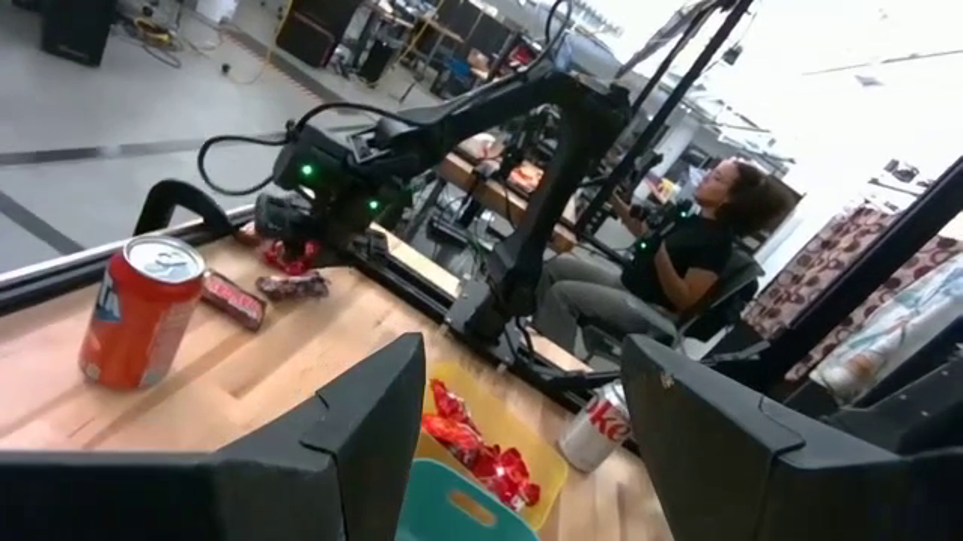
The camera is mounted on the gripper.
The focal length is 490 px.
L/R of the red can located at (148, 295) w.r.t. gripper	left
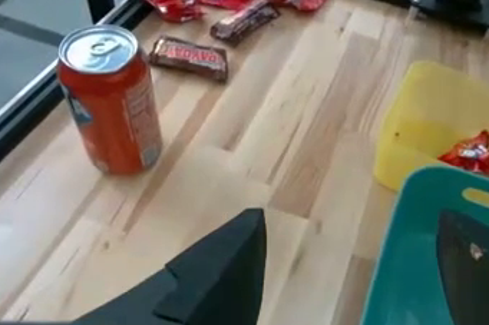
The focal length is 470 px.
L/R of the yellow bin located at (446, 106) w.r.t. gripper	right
